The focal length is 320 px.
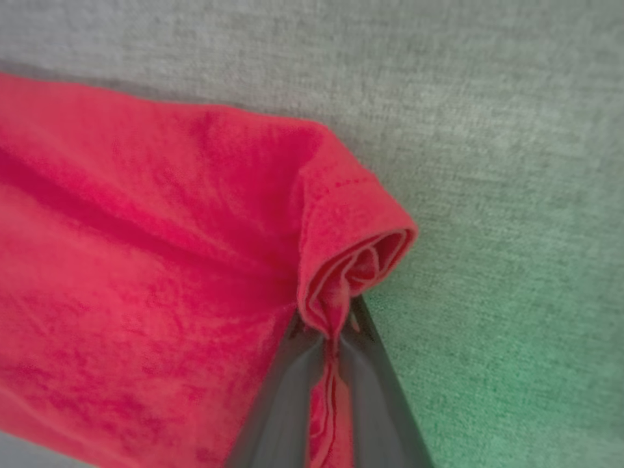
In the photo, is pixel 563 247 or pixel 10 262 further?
pixel 10 262

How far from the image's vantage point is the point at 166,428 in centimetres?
11.0

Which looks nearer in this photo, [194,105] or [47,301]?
[194,105]

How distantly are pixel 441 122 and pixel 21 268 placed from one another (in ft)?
0.445

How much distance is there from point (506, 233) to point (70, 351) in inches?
5.51

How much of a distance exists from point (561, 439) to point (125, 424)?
0.452 feet

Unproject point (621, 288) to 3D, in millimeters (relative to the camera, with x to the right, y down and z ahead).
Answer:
(74, 13, 71)

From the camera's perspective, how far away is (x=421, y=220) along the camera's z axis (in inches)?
3.09

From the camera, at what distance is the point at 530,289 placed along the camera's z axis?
0.249 feet

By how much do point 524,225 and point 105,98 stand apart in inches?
4.32

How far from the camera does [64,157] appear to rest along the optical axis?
9.0cm

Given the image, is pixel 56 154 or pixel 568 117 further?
pixel 56 154

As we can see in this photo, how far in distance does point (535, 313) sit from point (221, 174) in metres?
0.086

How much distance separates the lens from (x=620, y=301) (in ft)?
0.234

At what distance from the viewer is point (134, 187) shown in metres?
0.089

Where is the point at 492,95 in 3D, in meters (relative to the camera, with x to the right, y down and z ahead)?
(0.040, -0.031, 0.069)

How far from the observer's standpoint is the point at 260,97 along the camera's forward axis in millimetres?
80

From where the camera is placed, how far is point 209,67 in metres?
0.081

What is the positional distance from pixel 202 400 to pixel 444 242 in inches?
3.50

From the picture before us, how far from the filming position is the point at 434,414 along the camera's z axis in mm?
89

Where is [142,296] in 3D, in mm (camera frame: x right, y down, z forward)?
(-51, 19, 99)
